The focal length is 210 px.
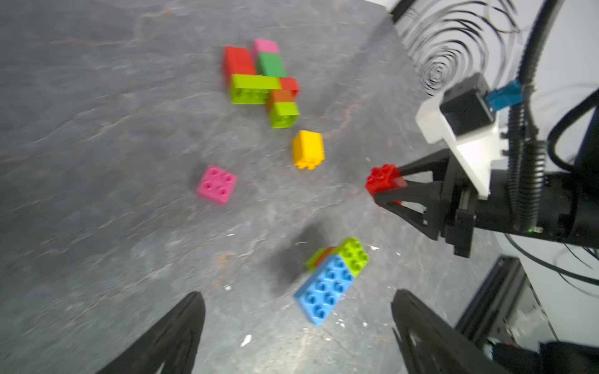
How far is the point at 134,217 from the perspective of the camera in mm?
207

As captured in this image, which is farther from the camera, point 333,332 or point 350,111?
point 350,111

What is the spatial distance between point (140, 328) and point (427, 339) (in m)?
0.228

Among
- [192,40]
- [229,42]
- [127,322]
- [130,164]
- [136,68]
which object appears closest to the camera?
[127,322]

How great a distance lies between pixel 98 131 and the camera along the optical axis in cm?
21.2

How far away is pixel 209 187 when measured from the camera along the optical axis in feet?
0.740

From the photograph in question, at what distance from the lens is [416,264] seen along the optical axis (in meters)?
0.376

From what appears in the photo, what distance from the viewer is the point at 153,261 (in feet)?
0.670

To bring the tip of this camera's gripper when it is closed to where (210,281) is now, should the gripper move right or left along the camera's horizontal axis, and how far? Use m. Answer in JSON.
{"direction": "left", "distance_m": 0.092}

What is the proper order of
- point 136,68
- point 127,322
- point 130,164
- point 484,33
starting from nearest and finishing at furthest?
1. point 127,322
2. point 130,164
3. point 136,68
4. point 484,33

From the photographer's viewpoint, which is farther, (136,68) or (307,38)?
(307,38)

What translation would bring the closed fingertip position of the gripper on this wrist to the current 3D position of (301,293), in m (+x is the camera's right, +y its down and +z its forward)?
(0.004, 0.047, 0.113)

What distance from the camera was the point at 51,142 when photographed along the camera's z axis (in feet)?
0.633

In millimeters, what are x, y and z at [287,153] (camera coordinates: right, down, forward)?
(-15, -47, 313)

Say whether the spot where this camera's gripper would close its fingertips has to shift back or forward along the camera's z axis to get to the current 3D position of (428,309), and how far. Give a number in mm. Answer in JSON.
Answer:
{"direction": "back", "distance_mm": 17}

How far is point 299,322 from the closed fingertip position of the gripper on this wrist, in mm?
188

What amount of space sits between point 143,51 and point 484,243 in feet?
2.443

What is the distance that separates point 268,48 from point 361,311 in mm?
380

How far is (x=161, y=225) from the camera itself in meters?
0.215

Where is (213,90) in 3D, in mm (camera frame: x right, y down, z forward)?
(-114, -123, 284)

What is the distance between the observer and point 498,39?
49.6 centimetres

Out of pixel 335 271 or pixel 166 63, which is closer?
pixel 335 271

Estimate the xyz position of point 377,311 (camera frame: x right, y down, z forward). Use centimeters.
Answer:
(11.7, 17.1, 31.0)

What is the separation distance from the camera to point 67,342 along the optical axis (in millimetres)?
165

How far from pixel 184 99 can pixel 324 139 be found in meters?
0.210

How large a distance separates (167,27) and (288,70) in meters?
0.178

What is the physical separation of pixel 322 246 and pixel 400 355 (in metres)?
0.190
